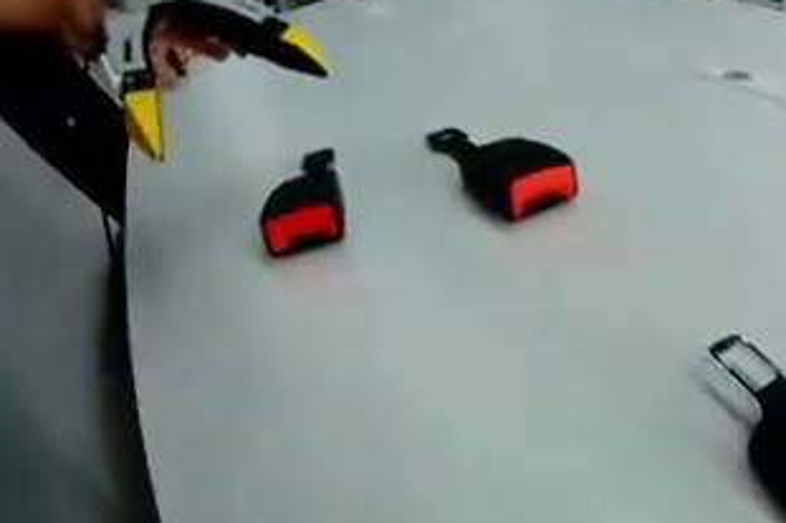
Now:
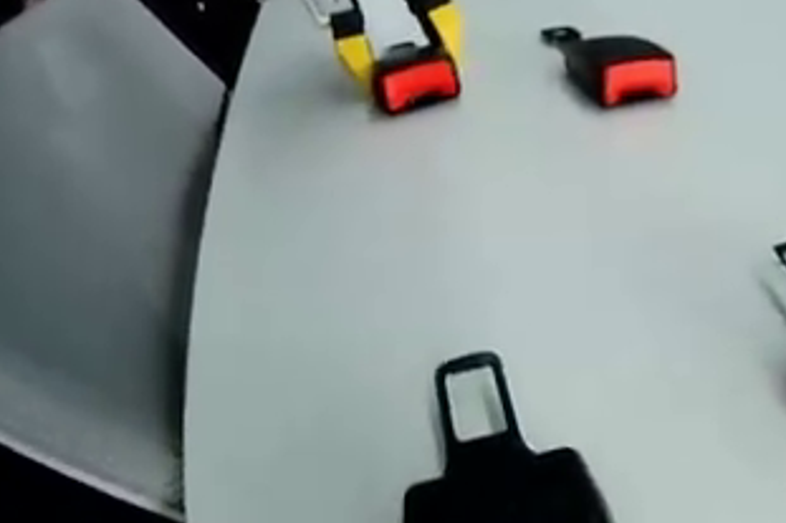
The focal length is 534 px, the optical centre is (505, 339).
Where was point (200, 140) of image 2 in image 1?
[98, 287]
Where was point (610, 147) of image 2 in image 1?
[521, 263]
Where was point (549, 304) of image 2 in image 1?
[511, 444]
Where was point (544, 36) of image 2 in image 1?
[430, 142]
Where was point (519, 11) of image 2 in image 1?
[396, 112]
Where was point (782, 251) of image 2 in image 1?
[716, 351]
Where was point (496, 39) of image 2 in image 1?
[380, 148]
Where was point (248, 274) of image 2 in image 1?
[194, 448]
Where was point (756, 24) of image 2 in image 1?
[629, 92]
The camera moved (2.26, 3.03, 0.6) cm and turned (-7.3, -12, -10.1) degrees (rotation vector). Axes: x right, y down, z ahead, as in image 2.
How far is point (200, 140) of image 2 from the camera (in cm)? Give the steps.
In image 1: (98, 287)
Lens distortion: too large to triangulate
Depth by eye ≈ 35.7 cm
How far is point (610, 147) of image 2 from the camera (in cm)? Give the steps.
In image 1: (521, 263)
Lens distortion: too large to triangulate
Depth by eye ≈ 25.1 cm
